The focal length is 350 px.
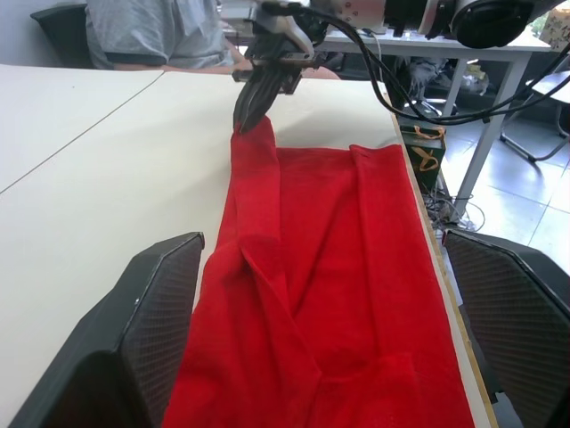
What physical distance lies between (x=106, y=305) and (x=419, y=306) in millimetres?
198

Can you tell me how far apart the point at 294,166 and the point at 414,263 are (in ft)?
0.519

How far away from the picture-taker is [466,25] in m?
0.299

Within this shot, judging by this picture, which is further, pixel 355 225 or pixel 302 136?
pixel 302 136

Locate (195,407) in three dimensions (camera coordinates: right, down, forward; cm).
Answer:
(-4.2, 9.1, 16.5)

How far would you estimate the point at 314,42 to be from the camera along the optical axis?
34.0cm

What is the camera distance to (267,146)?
356 millimetres

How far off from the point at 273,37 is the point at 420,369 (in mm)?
281

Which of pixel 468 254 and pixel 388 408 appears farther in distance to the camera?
pixel 388 408

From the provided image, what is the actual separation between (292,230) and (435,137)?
1.096 metres

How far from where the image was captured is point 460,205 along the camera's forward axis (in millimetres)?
1109

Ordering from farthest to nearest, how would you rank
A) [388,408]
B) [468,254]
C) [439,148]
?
[439,148]
[388,408]
[468,254]

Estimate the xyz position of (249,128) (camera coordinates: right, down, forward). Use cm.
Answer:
(-3.4, -8.5, 34.5)

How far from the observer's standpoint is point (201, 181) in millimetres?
341

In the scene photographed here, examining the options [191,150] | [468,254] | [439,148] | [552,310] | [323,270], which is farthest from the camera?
[439,148]

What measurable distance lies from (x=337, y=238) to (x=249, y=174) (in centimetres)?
11.0

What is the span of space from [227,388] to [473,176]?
1086 mm

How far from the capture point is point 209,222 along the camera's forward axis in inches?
11.41

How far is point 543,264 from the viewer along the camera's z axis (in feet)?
0.230

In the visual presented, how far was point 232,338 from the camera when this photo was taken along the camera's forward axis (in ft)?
0.635

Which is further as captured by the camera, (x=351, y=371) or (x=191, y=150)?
(x=191, y=150)

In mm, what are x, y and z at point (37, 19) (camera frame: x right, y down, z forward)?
(-583, -464, 814)

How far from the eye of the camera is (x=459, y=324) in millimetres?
213
